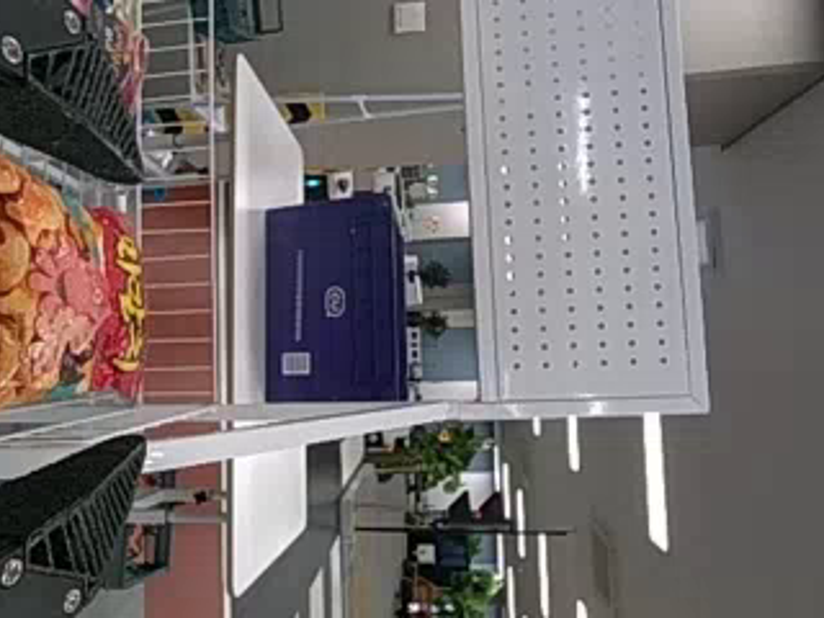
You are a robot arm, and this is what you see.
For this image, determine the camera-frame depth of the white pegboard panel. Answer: Approx. 49.4 centimetres
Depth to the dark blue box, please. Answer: Approx. 136.8 centimetres
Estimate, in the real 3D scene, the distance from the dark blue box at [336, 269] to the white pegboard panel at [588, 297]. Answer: Approx. 91.5 centimetres
